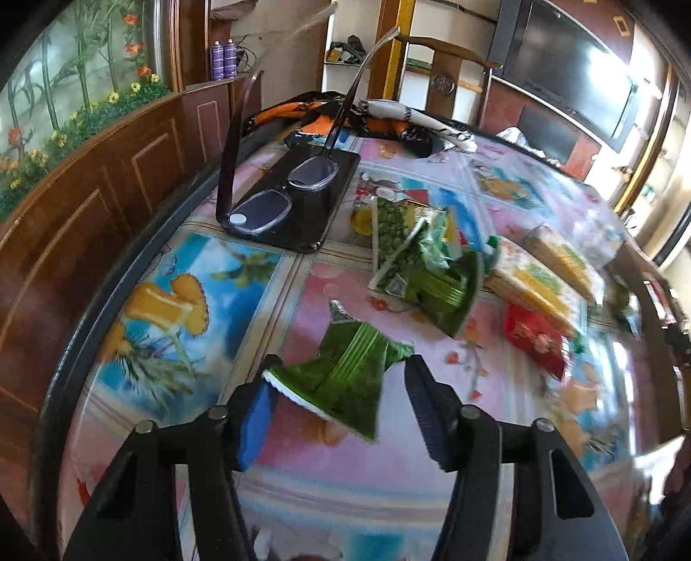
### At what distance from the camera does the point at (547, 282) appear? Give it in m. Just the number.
0.159

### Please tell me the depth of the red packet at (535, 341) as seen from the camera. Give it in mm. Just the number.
132

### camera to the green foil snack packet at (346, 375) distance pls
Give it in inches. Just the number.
3.8

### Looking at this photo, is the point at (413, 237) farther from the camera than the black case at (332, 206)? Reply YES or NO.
NO

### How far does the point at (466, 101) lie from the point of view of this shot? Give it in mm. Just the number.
1125

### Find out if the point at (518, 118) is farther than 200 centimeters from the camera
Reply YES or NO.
NO

